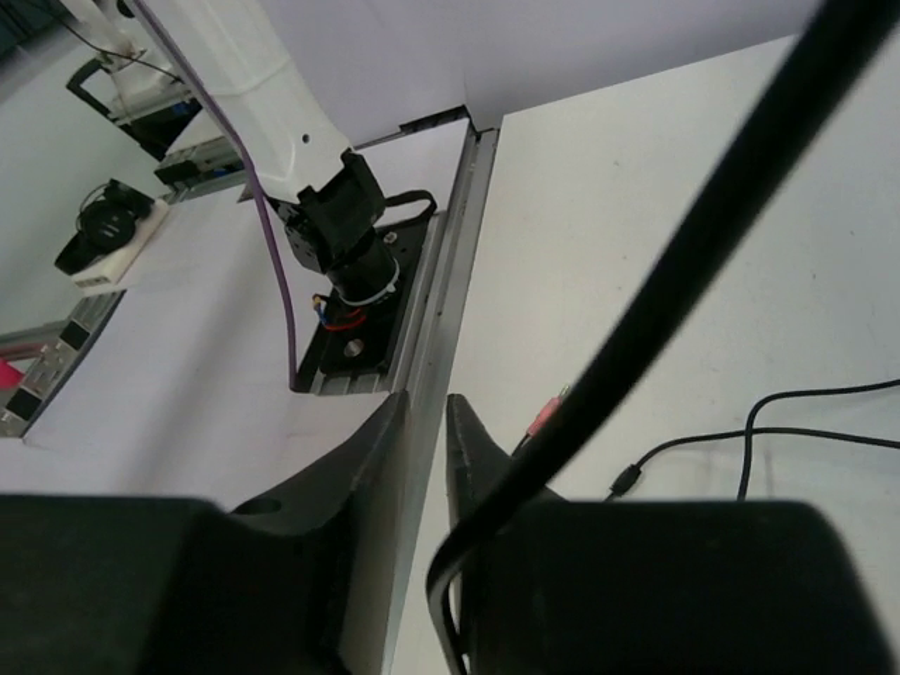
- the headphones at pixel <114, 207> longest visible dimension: 15.7 cm
